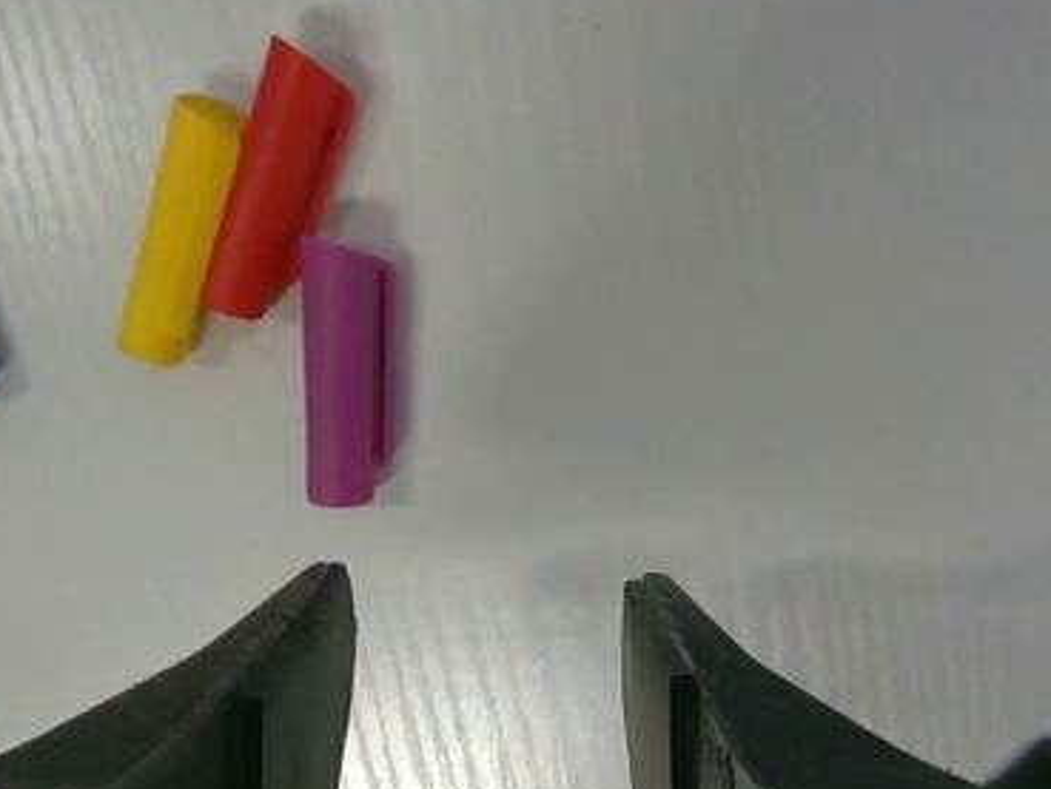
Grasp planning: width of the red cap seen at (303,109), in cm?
1.3cm
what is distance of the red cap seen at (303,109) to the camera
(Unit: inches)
6.6in
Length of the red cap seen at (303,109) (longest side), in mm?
39mm
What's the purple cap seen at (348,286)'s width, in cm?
1.4cm
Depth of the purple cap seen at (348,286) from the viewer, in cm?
17.1cm
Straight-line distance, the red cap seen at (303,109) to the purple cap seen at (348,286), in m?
0.027m
